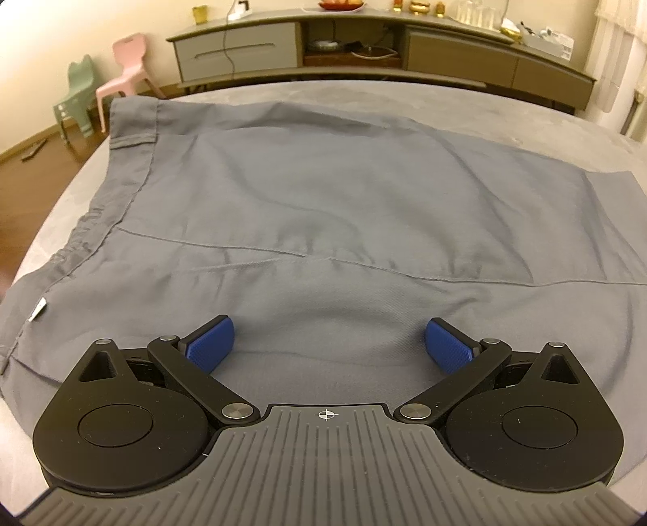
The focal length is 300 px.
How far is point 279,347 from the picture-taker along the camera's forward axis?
0.14 m

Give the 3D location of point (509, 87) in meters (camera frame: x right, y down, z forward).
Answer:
(0.924, -0.876, 1.174)

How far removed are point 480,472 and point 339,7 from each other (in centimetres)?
164.8

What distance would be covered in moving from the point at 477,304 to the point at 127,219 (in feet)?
0.84

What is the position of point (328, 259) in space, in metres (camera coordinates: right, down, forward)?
(-0.001, 0.001, 0.171)

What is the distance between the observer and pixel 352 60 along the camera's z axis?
3.997 feet

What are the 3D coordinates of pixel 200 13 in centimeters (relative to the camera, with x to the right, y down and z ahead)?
(-72.0, -136.4, 115.4)

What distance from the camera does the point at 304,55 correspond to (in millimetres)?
1218

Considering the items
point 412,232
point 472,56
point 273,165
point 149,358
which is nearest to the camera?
point 149,358

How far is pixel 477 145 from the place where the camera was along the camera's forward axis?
0.25 meters

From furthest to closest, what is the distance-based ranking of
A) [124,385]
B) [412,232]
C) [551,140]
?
[551,140], [412,232], [124,385]

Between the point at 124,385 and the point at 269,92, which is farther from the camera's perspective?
the point at 269,92

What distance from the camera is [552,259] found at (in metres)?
0.17

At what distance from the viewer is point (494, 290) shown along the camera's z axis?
16.0cm

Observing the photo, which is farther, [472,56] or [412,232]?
[472,56]

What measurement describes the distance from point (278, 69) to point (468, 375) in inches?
59.14

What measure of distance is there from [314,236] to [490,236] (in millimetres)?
116

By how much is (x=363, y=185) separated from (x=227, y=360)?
14.6 centimetres

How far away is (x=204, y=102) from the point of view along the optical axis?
0.35 m

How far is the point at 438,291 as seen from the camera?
159 mm

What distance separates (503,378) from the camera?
8.0 centimetres

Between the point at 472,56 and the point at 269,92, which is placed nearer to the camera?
the point at 269,92

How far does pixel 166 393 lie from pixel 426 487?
64mm
